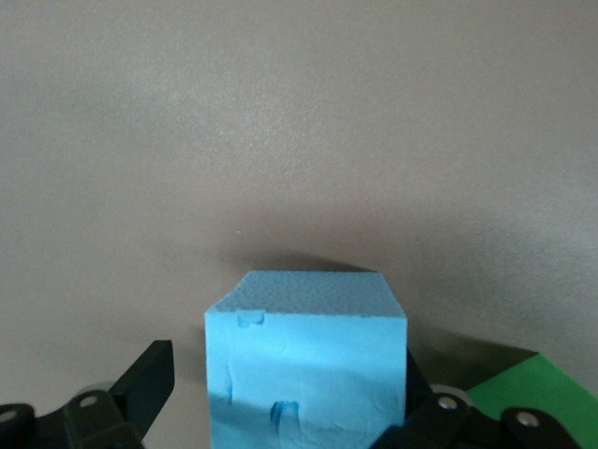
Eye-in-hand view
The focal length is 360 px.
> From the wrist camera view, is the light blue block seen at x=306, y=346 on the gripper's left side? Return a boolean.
false
